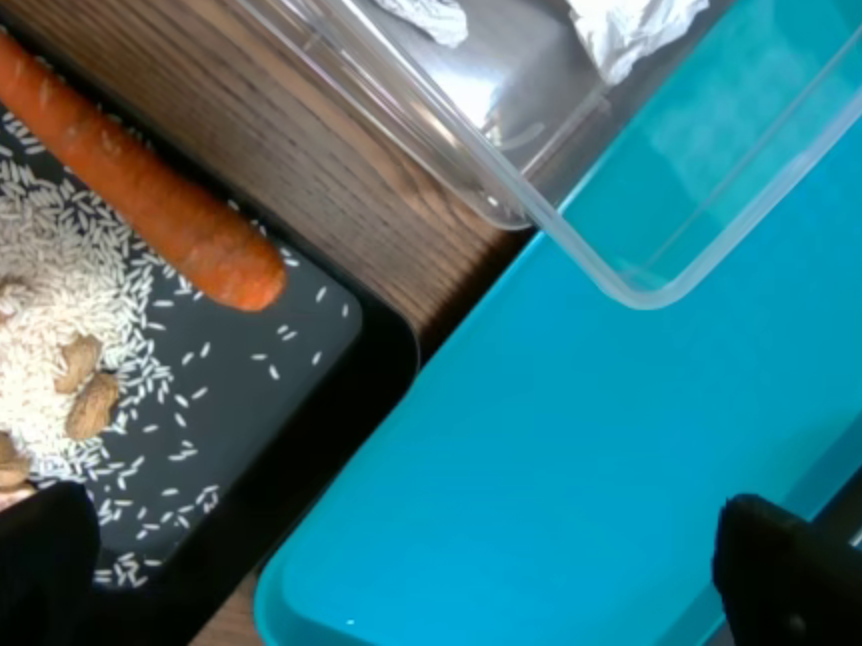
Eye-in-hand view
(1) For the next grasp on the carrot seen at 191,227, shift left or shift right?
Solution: I'm going with left.
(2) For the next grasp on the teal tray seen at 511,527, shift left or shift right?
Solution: I'm going with right.
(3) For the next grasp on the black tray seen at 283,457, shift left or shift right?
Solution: I'm going with left.
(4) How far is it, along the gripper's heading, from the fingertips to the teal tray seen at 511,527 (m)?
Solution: Roughly 0.181 metres.
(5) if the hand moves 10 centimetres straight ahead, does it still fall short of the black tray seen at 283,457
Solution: Yes.
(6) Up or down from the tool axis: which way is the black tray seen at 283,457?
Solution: It's down.
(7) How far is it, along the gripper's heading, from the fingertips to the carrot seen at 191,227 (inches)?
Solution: The carrot seen at 191,227 is 5.1 inches ahead.
